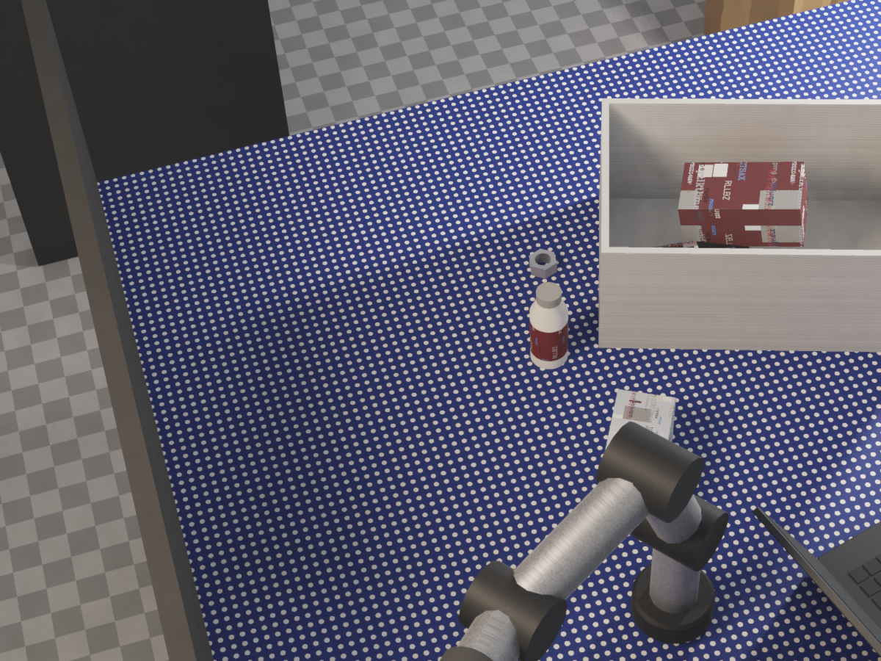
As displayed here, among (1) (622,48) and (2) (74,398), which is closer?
(2) (74,398)

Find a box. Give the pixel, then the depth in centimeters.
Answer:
(744, 203), 205.1 centimeters

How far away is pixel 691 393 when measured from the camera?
205.3cm

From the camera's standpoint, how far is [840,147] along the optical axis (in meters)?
2.17

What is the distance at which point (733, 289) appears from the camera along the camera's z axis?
6.595 feet

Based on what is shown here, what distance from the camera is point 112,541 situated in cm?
289.8

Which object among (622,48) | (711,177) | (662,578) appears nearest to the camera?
(662,578)

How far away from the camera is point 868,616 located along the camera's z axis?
5.933ft

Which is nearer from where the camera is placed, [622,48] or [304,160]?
[304,160]

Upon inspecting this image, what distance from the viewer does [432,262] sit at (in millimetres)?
2210

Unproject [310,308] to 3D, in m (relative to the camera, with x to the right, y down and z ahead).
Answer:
(-0.162, -0.027, 2.170)

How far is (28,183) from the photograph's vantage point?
124.24 inches

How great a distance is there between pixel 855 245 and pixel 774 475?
0.38 m

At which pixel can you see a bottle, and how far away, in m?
(548, 327), 2.029 m

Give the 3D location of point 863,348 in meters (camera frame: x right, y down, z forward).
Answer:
(0.507, 0.022, 2.076)

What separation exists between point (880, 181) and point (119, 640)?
1397 millimetres

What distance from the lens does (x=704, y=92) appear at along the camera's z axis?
2.39m

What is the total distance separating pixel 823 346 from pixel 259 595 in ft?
2.41

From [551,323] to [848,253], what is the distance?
13.66 inches
